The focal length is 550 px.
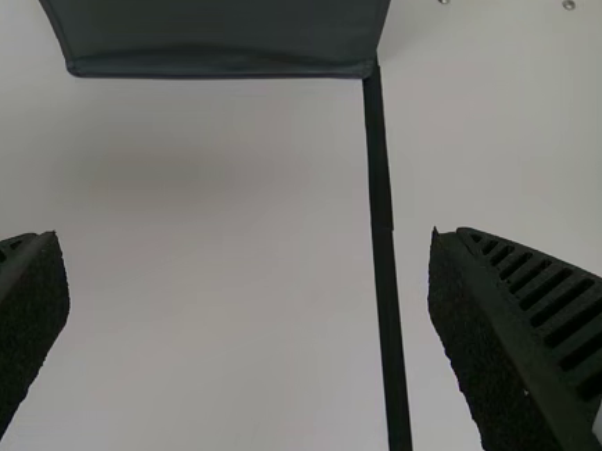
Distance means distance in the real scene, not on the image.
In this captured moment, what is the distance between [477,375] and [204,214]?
1.293 feet

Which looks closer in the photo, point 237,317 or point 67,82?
point 237,317

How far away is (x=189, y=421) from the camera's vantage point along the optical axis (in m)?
0.402

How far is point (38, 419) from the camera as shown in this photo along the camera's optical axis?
0.394 meters

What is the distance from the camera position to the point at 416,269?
1.517 feet

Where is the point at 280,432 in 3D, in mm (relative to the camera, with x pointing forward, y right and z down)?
(404, -15, 152)

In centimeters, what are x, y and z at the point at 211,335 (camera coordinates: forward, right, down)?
(42.8, -7.0, 8.6)

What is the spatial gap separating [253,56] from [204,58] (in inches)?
1.78

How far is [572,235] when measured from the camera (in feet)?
1.595

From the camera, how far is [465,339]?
97mm

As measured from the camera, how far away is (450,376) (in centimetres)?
42.9

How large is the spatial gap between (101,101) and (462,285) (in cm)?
47.9

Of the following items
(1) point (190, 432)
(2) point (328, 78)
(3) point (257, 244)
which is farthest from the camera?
(2) point (328, 78)

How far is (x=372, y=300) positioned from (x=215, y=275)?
130mm

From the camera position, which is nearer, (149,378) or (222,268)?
(149,378)

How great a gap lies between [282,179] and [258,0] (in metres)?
0.151

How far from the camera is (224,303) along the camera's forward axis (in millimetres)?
439

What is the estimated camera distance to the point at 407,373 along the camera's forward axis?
42.8cm

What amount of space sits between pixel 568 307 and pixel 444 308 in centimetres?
2.5

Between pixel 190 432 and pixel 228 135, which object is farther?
pixel 228 135

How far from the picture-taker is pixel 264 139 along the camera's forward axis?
50.2cm

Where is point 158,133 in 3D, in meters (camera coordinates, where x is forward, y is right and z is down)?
(0.496, -0.131, -0.084)

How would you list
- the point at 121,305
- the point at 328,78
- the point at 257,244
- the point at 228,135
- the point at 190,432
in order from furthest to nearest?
1. the point at 328,78
2. the point at 228,135
3. the point at 257,244
4. the point at 121,305
5. the point at 190,432
